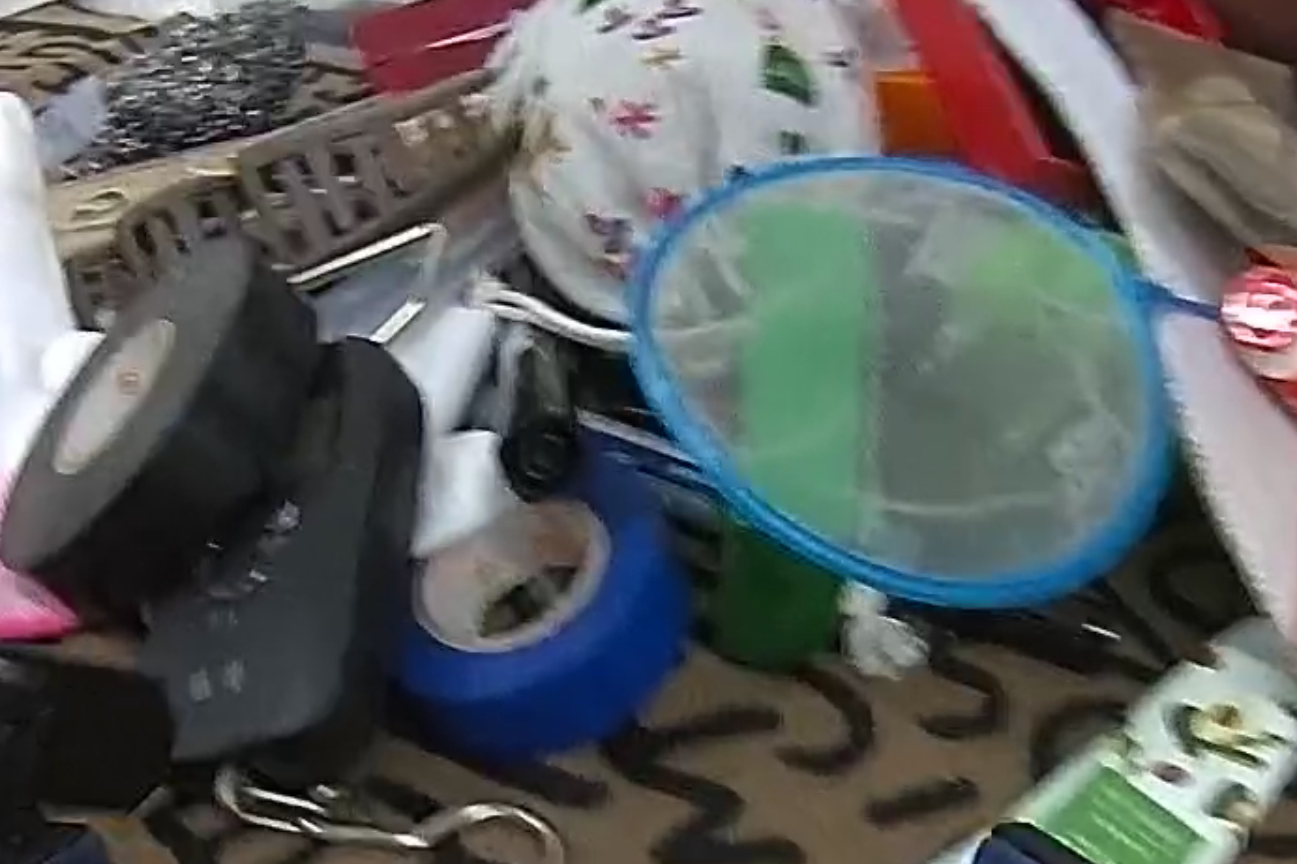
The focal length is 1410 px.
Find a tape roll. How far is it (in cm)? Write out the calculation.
Pixel: (548, 619)
Opposite edges: (413, 707), (671, 555)
Apparent size = √((671 − 413)² + (707 − 555)²) = 299 px
Actual size ≈ 5.2 cm
Distance = focal length × actual size ÷ apparent size = 1410 × 5.2 ÷ 299 = 24.5 cm
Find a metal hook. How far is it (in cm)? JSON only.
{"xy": [298, 814], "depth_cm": 23.3}
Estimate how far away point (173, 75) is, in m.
0.427
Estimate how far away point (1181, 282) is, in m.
0.266
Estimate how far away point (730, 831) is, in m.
0.230
